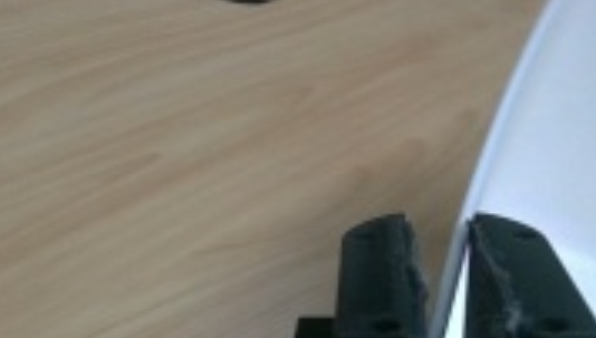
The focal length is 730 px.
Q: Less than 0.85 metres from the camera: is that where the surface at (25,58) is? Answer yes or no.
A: yes
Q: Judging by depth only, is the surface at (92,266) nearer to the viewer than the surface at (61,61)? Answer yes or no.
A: yes
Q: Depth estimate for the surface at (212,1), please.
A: 0.448 metres
